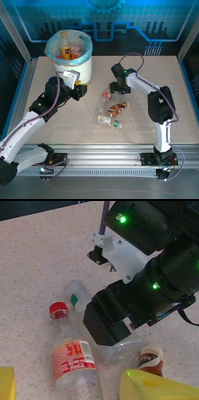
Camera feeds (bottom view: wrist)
Operator: Answer this for the image: the spot at [84, 308] closer to the camera than the red-capped bottle @ [73, 361]?
Robot: no
Operator: Say the depth of the spot at [69, 313].
Robot: The depth of the spot at [69, 313] is 47.3 cm.
Operator: The spot at [42, 319] is less than 84 cm from camera, true?
Robot: yes
Operator: How do the spot at [10, 261] and the spot at [150, 308] compare, which is closer to the camera?
Robot: Of the two, the spot at [10, 261] and the spot at [150, 308], the one nearest the camera is the spot at [150, 308].
Operator: How far off is the spot at [75, 394] from whoever took this picture?
Robot: Relative to the camera, the spot at [75, 394] sits at a depth of 33.6 cm.
